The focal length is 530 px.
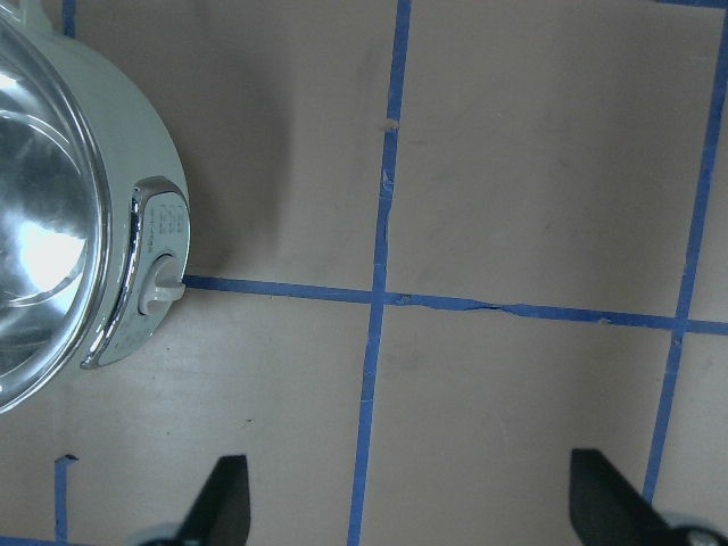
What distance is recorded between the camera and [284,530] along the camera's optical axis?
1.439 feet

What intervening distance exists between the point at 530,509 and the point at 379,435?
0.459 feet

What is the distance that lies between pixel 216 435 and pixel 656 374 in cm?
35.4

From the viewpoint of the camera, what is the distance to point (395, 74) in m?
0.386

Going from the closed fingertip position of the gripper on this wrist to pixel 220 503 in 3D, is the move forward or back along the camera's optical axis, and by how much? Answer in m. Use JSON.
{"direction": "back", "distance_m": 0.041}

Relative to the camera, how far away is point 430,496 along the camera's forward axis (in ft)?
1.421

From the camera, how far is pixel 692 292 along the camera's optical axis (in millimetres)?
407

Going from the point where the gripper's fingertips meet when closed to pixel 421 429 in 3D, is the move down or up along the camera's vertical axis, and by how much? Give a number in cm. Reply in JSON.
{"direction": "down", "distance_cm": 6.8}

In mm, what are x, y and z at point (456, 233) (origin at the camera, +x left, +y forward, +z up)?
(-69, 403, 30)

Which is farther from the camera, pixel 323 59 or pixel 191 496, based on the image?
pixel 191 496

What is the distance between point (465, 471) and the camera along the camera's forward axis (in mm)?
430

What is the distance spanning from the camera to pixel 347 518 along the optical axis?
0.436m

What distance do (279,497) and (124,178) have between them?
0.937 feet

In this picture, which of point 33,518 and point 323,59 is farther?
point 33,518

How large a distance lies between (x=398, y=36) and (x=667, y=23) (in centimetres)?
19.4

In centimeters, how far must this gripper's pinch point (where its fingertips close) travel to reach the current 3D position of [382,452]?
28.2

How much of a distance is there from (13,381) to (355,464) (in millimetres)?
252

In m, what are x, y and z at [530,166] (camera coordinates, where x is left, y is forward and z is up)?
(-0.122, 0.395, 0.079)

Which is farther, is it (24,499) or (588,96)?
(24,499)

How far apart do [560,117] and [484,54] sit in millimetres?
73

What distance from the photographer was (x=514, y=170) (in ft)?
1.297

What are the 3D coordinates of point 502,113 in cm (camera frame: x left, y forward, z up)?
(-10.0, 39.0, 11.8)

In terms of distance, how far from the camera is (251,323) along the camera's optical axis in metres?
0.413

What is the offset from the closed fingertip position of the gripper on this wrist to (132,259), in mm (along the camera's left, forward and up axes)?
(139, 128, 65)

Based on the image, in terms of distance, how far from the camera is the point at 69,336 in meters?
0.280
